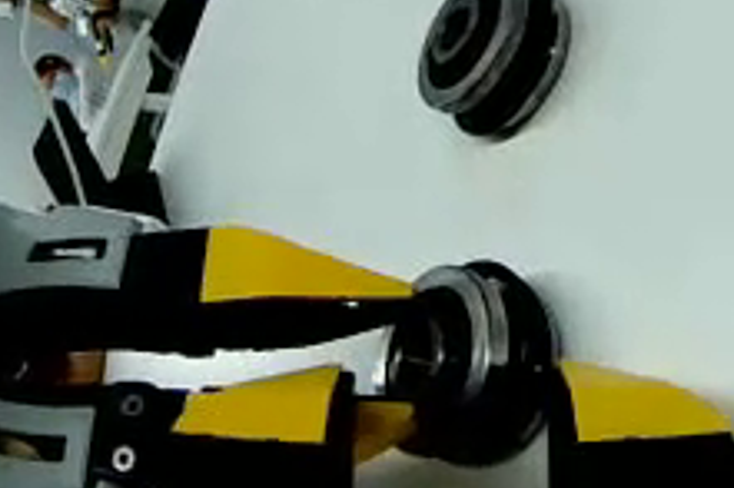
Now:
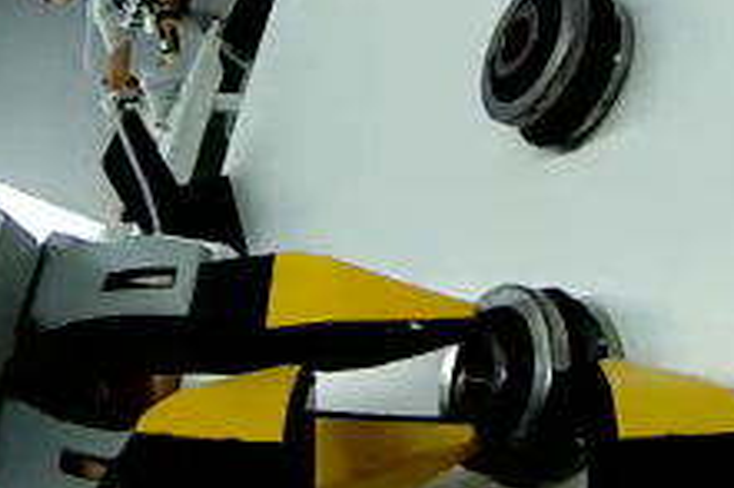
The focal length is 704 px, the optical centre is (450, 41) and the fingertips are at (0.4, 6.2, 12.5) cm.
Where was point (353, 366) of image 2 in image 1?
[289, 344]
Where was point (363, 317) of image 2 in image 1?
[299, 293]
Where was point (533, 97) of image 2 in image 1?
[469, 84]
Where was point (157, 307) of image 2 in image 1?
[86, 278]
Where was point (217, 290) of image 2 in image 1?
[148, 263]
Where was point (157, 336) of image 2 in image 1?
[85, 309]
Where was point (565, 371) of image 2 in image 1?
[504, 356]
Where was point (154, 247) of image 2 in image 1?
[82, 217]
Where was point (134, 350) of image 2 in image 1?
[60, 323]
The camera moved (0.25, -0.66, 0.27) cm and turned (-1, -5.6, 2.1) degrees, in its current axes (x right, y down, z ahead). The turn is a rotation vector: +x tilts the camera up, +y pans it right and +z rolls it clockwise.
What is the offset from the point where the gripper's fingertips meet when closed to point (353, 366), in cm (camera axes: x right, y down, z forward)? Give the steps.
In image 1: (289, 344)
Lens distortion: noticeable, but triangulation still works here
Corrected for the turn = (289, 344) rotated by (1, 5.6, -2.1) degrees = (372, 329)
Disparity in y = 329 - 366 = -37 px
Pixels from centre = 329 - 41 = 288 px
Depth = (focal length × move down - pixels from centre × move ahead) / disparity = (704 × (-0.66) - 288 × 0.27) / (-37) = (-464.64 - 77.76) / (-37) = -542.4 / (-37) = 14.7 cm
Right of the camera ≈ -2.2 cm
Down from the camera ≈ 7.4 cm
Offset = (right, down, depth) - fingertips = (-2.2, 7.4, 14.7) - (0.4, 6.2, 12.5) = (-2.6, 1.2, 2.2) cm
Between the fingers? no
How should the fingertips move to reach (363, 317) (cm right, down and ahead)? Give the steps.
In image 1: (299, 293)
Lens distortion: noticeable, but triangulation still works here
Corrected for the turn = (299, 293) rotated by (1, 5.6, -2.1) degrees = (379, 279)
Disparity in y = 279 - 317 = -38 px
Pixels from centre = 279 - 41 = 238 px
Depth = (focal length × move down - pixels from centre × move ahead) / disparity = (704 × (-0.66) - 238 × 0.27) / (-38) = (-464.64 - 64.26) / (-38) = -528.9 / (-38) = 13.9 cm
Right of the camera ≈ -1.8 cm
Down from the camera ≈ 5.8 cm
Offset = (right, down, depth) - fingertips = (-1.8, 5.8, 13.9) - (0.4, 6.2, 12.5) = (-2.2, -0.4, 1.4) cm
Between the fingers? maybe
